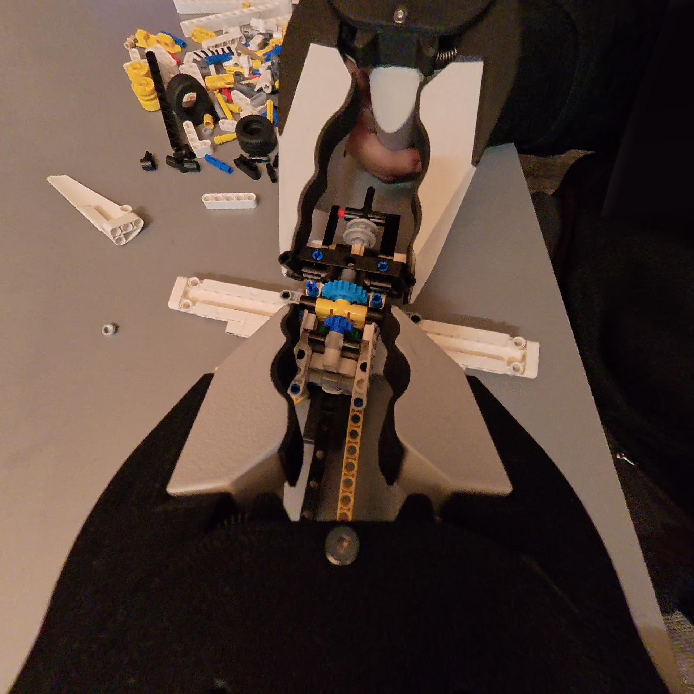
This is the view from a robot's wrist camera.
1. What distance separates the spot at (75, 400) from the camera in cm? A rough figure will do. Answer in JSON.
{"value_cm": 18}
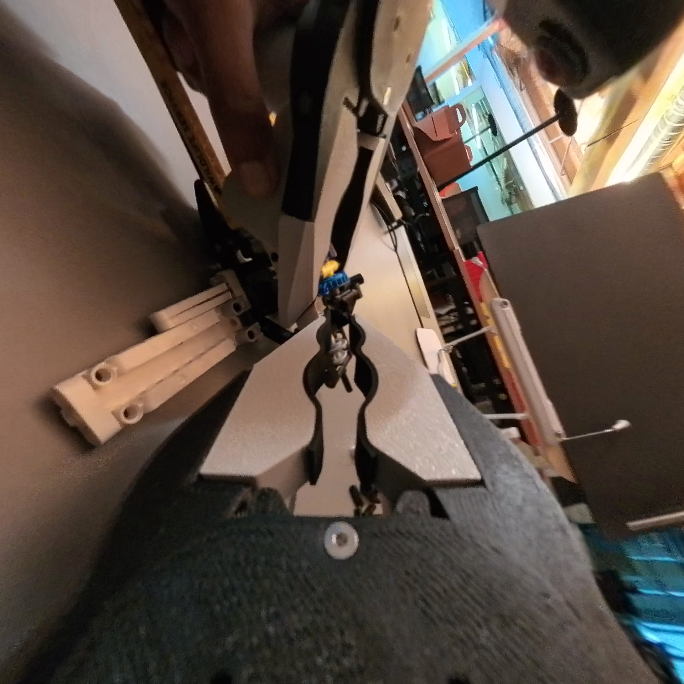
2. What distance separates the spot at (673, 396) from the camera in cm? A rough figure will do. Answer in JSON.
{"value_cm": 38}
